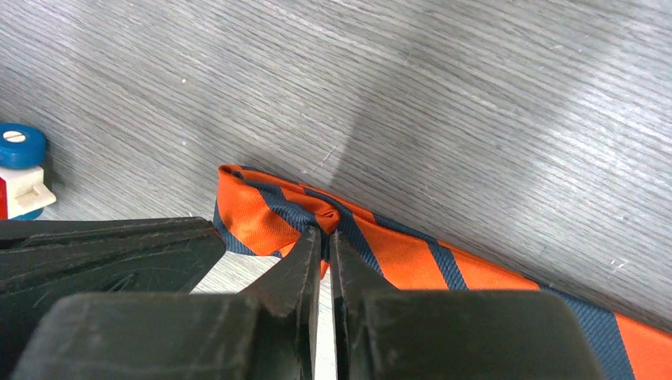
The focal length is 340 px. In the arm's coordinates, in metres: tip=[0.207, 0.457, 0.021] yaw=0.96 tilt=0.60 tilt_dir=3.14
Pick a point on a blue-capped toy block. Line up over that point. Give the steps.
Blue-capped toy block: pixel (17, 170)
Going straight down, the gripper lands at: (331, 227)
Error right in the image ≈ -0.182 m
Error up in the image ≈ 0.012 m
Image right, in the arm's axes = (cos(yaw), sin(yaw)) = (cos(0.96), sin(0.96)) = (0.574, 0.819)
Image up, in the arm's axes = (-sin(yaw), cos(yaw)) = (-0.819, 0.574)
Move = error right × image right + error up × image up = -0.182 × (0.574, 0.819) + 0.012 × (-0.819, 0.574) = (-0.114, -0.142) m
Goal = tip + move = (0.207, 0.457) + (-0.114, -0.142) = (0.093, 0.315) m
Length of the move = √((-0.114)² + (-0.142)²) = 0.182 m
Lined up to begin with (within 0.02 m)? 0.182 ≥ 0.02, so no
